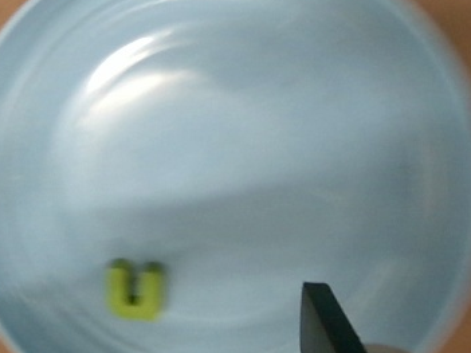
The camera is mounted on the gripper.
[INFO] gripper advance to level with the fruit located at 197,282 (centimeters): not in this picture
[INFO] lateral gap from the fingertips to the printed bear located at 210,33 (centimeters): no printed bear in this image
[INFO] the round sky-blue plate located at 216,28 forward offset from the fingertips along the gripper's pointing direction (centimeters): 4.7
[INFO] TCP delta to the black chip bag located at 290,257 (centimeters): can't see any black chip bag
